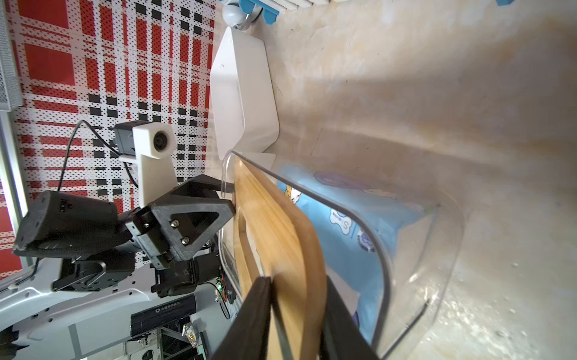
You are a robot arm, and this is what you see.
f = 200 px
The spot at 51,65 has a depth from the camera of 469 millimetres.
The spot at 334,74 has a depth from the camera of 229 millimetres.
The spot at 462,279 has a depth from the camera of 142 millimetres.
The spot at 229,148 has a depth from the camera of 391 millimetres.
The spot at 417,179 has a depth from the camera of 163 millimetres.
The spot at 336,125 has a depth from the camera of 228 millimetres.
